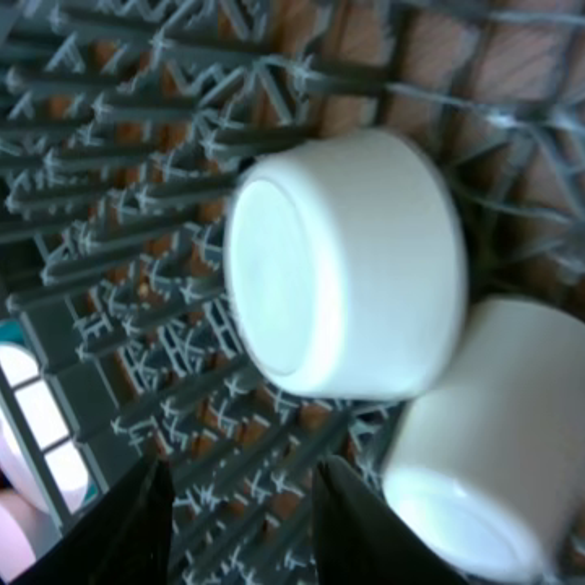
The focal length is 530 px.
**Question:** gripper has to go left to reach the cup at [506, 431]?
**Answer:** No.

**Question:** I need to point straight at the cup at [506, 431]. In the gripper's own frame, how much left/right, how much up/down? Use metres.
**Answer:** 0.091 m right; 0.047 m down.

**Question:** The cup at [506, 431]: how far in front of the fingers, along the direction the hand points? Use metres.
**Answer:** 0.072 m.

